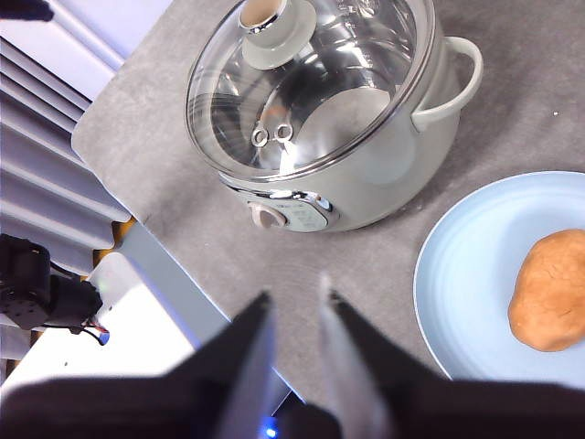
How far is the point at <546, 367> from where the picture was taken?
12.2 in
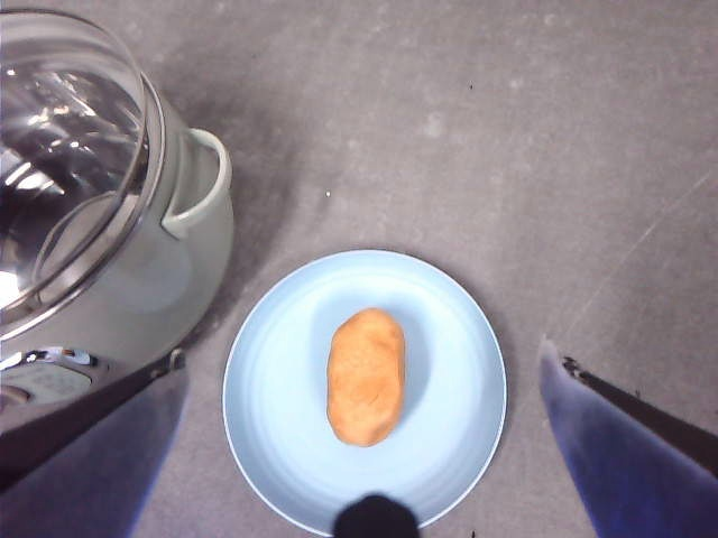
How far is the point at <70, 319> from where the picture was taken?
11.6 in
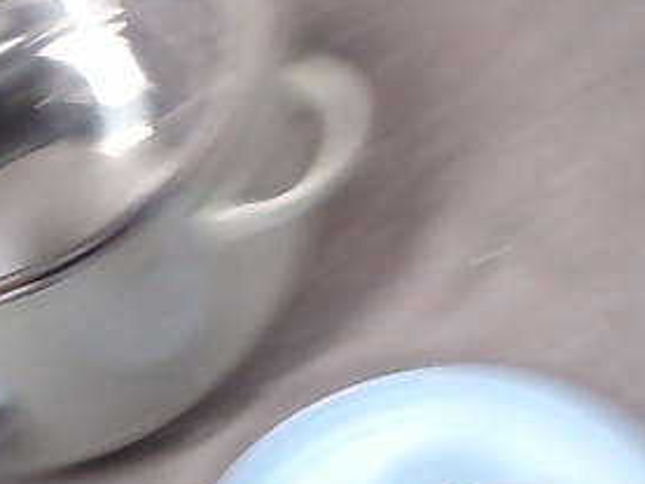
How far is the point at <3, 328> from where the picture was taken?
13.4 in
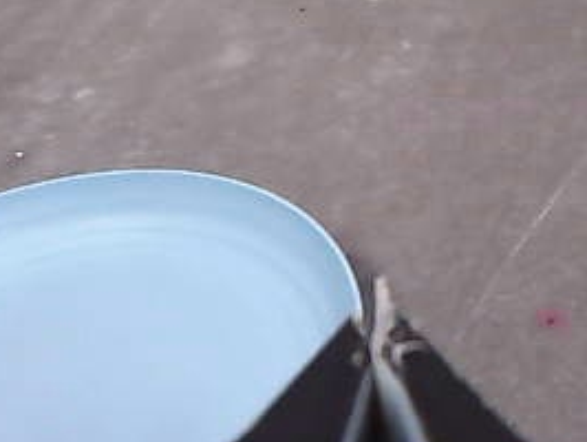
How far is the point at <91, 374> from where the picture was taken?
12.6 in
